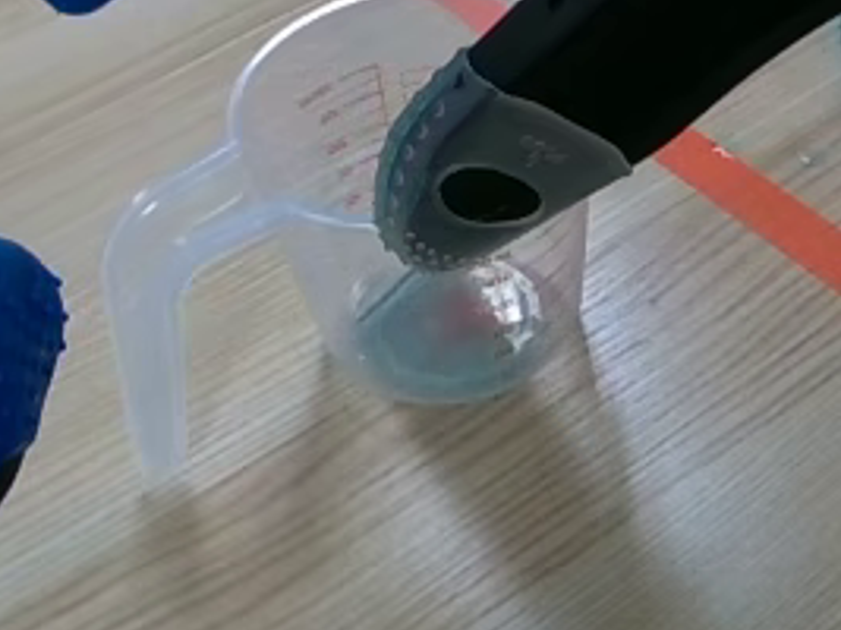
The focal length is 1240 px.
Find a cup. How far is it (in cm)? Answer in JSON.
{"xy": [433, 338], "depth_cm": 32.0}
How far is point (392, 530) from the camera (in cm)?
31.9
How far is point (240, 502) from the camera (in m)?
0.33
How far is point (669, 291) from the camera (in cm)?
36.7
